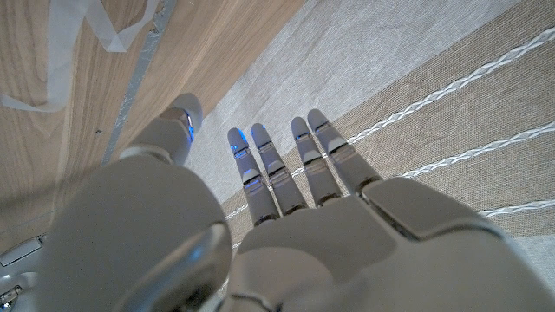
### What is the depth value of the surface at 242,85? Report lengths in m.
0.525 m

### Looking at this photo, what's the depth of the surface at 358,87? Report lengths in m.
0.379 m

### Is the separation between the surface at 314,83 and the camera under 0.18 m? Reply YES or NO.
NO

### Please report the distance between the lens and the surface at 350,55. Report lengths in m.
0.368 m

### depth of the surface at 502,174
Report lengths in m.
0.312 m

### Estimate the camera's range to the surface at 329,113. Report lengths in m.
0.424 m

### Estimate the camera's range to the surface at 252,51. Report lengths in m.
0.442 m

### Taking depth into account, what's the distance between the surface at 350,55 and the surface at 358,87? Report lengths in m.
0.057 m

